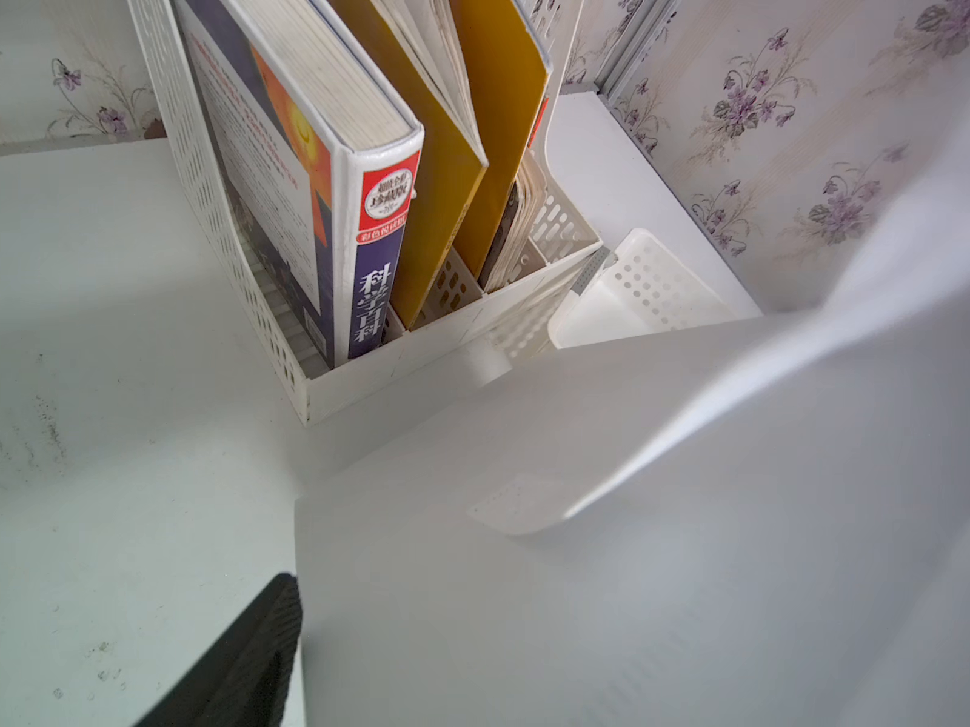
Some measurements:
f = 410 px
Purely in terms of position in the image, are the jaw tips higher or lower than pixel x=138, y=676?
higher
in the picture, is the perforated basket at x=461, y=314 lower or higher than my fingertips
higher
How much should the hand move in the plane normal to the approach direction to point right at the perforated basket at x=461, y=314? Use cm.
1.7 right / 3.0 down
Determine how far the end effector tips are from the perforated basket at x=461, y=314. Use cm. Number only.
24.9
